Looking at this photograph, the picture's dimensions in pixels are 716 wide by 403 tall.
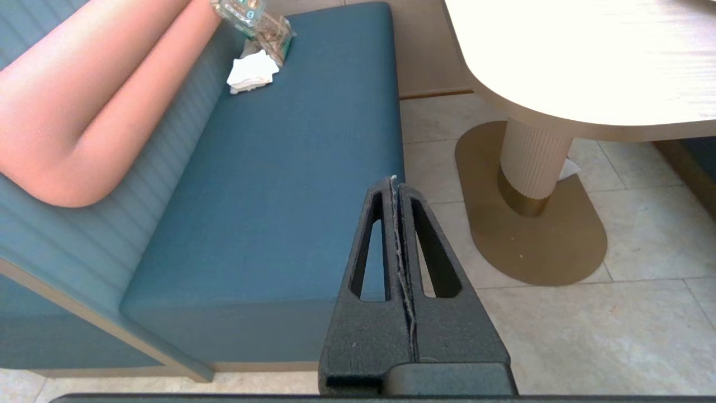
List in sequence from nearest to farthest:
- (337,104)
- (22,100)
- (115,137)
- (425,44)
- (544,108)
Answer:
(544,108) → (22,100) → (115,137) → (337,104) → (425,44)

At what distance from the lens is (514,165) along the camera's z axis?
1082 mm

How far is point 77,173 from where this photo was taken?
22.53 inches

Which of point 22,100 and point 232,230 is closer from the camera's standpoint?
point 22,100

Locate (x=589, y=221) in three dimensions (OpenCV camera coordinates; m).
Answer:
(0.706, 0.059, 1.111)

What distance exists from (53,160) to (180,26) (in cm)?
48.4

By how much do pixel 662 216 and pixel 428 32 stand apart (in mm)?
1028

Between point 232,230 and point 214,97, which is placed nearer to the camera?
point 232,230

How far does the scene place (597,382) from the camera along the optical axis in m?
0.84

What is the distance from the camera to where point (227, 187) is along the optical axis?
0.80 metres

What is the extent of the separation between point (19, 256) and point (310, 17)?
3.747 feet

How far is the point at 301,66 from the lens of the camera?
1100 mm

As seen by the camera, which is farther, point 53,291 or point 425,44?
point 425,44

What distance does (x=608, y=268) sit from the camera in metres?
1.02

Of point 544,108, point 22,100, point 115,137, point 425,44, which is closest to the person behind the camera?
point 544,108

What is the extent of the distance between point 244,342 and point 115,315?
24.7 centimetres

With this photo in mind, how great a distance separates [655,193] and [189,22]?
144.6 cm

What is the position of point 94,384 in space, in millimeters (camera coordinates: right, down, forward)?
(-729, 501, 996)

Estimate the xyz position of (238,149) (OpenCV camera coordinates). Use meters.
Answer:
(-0.291, -0.130, 0.883)

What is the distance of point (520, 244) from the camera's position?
43.23 inches

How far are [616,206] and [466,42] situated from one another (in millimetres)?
978

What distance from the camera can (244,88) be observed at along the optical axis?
106.8 centimetres

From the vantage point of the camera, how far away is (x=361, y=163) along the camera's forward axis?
78.2cm
